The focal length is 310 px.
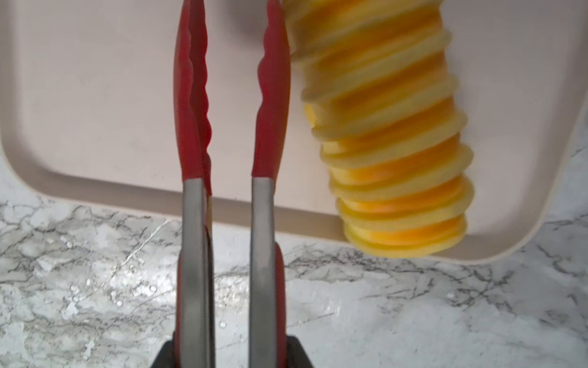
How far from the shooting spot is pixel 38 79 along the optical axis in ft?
0.525

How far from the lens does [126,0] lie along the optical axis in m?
0.156

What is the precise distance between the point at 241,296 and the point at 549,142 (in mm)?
189

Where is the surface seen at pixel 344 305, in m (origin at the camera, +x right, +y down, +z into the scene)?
(0.030, 0.074, 0.216)

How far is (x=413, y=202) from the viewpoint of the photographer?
0.154 m

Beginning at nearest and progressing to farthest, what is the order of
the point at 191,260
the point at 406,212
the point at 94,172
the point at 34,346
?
the point at 191,260, the point at 406,212, the point at 94,172, the point at 34,346

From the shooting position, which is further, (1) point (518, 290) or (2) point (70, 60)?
(1) point (518, 290)

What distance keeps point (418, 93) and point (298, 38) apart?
0.056m

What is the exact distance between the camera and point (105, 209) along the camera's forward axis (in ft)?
0.611

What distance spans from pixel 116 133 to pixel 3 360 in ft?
0.667

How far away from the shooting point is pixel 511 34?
18.2cm

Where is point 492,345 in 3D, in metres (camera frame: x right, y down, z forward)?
(0.122, 0.096, 0.232)

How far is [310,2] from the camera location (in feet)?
0.455

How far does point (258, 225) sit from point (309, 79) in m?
0.081

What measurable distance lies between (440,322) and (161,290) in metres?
0.183

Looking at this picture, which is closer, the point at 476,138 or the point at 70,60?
the point at 70,60

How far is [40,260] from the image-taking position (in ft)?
0.622

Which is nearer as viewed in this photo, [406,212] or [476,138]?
[406,212]

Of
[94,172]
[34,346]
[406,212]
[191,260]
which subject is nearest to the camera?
[191,260]

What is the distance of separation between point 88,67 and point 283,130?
13.4cm

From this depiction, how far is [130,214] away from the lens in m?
0.188

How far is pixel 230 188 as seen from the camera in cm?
18.7

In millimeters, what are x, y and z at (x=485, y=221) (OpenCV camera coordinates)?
(105, 20, 206)
